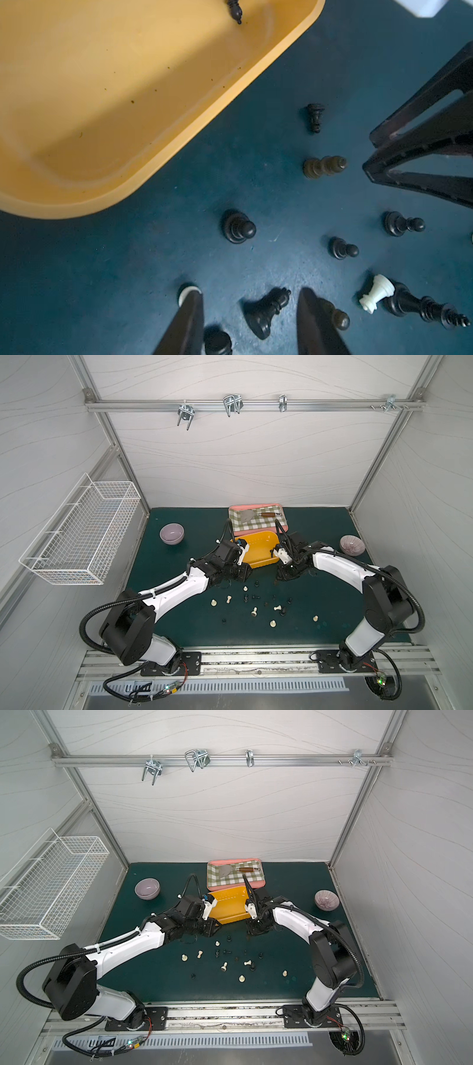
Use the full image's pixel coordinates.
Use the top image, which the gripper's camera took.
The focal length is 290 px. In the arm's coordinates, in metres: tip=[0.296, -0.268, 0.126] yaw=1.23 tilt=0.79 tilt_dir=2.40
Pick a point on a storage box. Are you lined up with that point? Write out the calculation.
Storage box: pixel (62, 73)
Where the gripper would land, going straight down: (188, 266)
Offset right in the image ≈ -0.088 m
Offset up in the image ≈ 0.115 m
Image right, in the arm's axes = (cos(yaw), sin(yaw)) = (cos(1.23), sin(1.23)) = (0.334, 0.942)
Image up, in the arm's axes = (-sin(yaw), cos(yaw)) = (-0.942, 0.334)
Move = offset right × image right + offset up × image up = -0.088 × (0.334, 0.942) + 0.115 × (-0.942, 0.334) = (-0.138, -0.044) m
New position = tip + move = (0.296, -0.268) + (-0.138, -0.044) = (0.158, -0.312) m
Length of the move = √((-0.138)² + (-0.044)²) = 0.145 m
Lined up (within 0.02 m)? 0.145 ≥ 0.02, so no
